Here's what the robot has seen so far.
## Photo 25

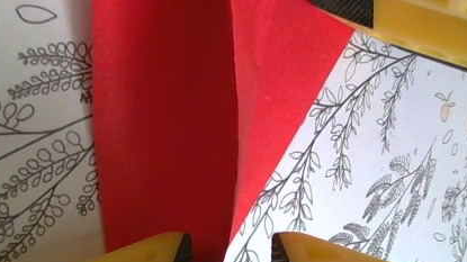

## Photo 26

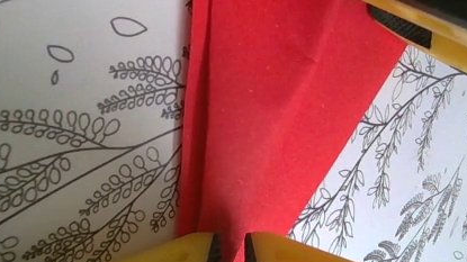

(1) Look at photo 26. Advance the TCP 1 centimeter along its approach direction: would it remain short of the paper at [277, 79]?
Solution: Yes
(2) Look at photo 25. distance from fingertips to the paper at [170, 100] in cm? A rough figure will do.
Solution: 3 centimeters
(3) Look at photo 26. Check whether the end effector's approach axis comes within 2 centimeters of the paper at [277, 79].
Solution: No
